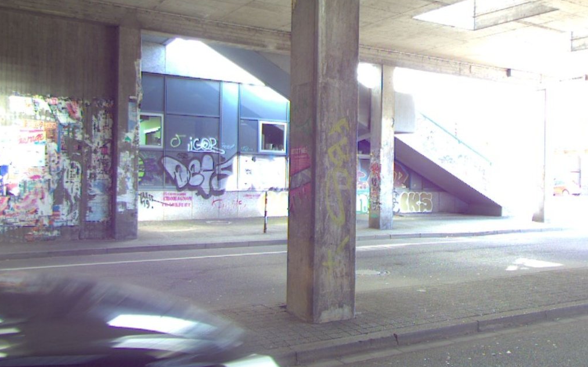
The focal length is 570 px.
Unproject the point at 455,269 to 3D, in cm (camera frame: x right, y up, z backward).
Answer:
(247, -126, -864)

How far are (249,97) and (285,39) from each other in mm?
12546

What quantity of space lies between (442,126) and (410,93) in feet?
7.10

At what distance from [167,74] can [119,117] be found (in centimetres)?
456

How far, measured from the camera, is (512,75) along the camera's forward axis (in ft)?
60.8

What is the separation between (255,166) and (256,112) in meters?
1.65

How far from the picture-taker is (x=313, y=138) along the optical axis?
17.1 ft

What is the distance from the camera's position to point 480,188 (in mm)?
20380

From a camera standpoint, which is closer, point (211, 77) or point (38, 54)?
point (38, 54)

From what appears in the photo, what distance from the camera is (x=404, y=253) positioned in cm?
1054

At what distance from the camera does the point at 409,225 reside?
15.8 m

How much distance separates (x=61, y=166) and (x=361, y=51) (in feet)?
26.7

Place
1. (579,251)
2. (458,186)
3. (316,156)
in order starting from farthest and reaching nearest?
(458,186) > (579,251) > (316,156)

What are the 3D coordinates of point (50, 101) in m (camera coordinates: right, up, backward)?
(-4.97, 1.63, -11.87)

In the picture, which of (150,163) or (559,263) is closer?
(559,263)

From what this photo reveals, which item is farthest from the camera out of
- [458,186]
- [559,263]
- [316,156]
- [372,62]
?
[458,186]

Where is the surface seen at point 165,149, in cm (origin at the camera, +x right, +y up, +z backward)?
(-369, 95, -1659)

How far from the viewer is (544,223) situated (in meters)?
17.8

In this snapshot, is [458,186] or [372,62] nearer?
[372,62]

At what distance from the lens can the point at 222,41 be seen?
13.9 meters

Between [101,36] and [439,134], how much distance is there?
11529 millimetres

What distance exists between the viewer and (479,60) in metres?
17.7

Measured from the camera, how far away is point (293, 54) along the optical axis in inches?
214
